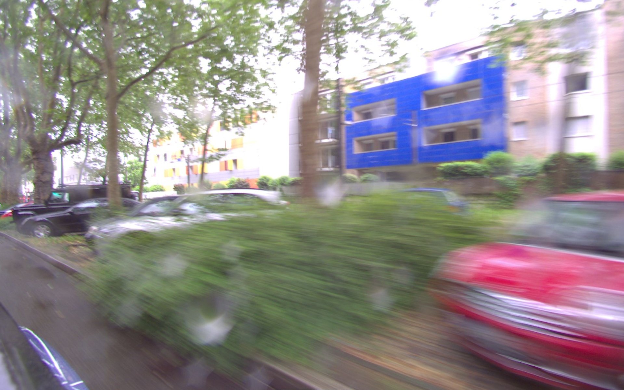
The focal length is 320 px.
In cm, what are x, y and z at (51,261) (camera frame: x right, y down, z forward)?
(-601, 154, 761)

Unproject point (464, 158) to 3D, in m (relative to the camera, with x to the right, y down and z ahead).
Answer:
(11.41, -2.48, 23.46)

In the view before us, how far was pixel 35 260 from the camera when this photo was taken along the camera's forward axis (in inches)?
314

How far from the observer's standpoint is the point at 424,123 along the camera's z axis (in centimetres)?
2532

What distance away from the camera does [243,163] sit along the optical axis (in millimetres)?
42734

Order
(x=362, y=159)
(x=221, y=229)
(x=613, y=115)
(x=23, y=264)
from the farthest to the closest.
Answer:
(x=362, y=159) > (x=613, y=115) > (x=23, y=264) > (x=221, y=229)

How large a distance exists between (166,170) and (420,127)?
46.3 meters

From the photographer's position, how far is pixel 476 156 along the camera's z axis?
2290 centimetres

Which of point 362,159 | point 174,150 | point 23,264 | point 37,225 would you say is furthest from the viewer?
point 174,150

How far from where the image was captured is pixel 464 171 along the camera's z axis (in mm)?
20553

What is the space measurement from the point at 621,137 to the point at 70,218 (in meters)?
28.7

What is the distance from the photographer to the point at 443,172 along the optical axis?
2145cm

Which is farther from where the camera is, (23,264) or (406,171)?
(406,171)

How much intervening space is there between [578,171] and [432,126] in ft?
34.2

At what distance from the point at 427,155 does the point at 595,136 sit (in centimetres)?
1017

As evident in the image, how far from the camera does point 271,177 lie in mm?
35450

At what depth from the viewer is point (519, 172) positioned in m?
19.0

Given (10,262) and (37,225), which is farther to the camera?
(37,225)

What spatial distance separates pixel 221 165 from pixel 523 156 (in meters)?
36.0

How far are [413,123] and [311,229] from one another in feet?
78.8

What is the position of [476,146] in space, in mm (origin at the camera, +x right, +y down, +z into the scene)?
(11996, -3265, 22945)

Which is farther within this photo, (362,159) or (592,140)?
(362,159)

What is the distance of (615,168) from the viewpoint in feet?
54.0
